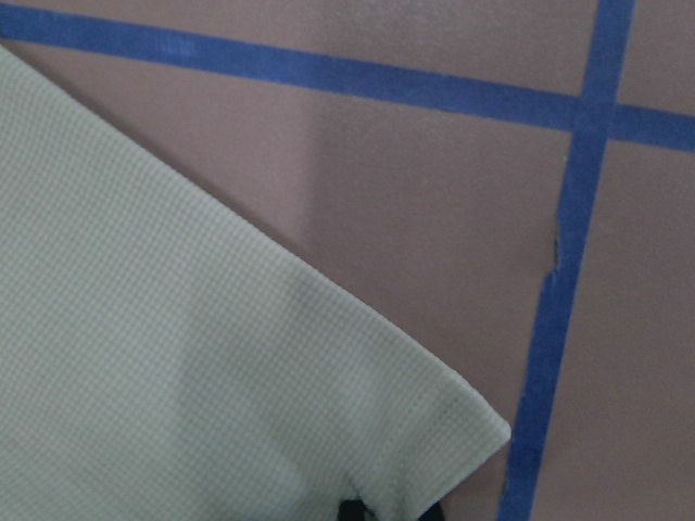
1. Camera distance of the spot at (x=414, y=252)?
The camera is 14.7 cm from the spot at (x=414, y=252).
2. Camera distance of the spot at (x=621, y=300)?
The camera is 14.6 cm from the spot at (x=621, y=300).
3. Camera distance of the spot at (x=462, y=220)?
The camera is 14.6 cm from the spot at (x=462, y=220).
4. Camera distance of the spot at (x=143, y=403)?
The camera is 15.0 cm from the spot at (x=143, y=403).
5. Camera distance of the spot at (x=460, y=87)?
The camera is 14.4 cm from the spot at (x=460, y=87).
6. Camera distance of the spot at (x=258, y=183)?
The camera is 14.7 cm from the spot at (x=258, y=183).
